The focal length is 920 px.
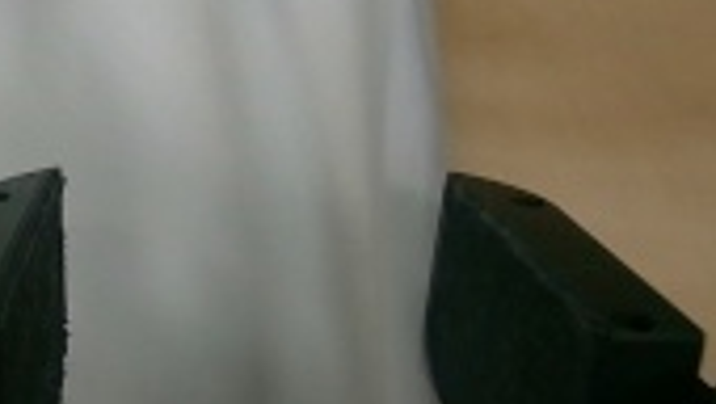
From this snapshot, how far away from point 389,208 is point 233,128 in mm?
31

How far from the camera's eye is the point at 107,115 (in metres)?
0.158

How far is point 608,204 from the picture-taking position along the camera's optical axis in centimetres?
17.8

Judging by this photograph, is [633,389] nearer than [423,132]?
Yes

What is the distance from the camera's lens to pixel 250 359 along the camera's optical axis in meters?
0.150

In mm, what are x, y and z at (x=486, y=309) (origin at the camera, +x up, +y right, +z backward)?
(-11, 12, -95)

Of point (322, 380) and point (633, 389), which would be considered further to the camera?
point (322, 380)

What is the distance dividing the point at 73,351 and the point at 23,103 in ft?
0.151

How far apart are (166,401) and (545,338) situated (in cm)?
7.9

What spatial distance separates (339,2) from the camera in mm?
179

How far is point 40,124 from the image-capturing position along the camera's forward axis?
0.510ft

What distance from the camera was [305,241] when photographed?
0.521ft

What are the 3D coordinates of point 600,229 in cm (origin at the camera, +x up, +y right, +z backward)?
(-0.5, 4.2, -17.6)

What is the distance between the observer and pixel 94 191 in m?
0.154

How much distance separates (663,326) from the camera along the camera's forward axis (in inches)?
3.16

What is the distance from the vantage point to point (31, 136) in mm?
154

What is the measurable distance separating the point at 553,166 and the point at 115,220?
0.081m

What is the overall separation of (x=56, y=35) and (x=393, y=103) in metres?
0.063

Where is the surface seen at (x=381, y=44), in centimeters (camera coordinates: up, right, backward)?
(3.0, 0.4, -17.7)

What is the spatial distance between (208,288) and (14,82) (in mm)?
51

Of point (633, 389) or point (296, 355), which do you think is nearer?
point (633, 389)
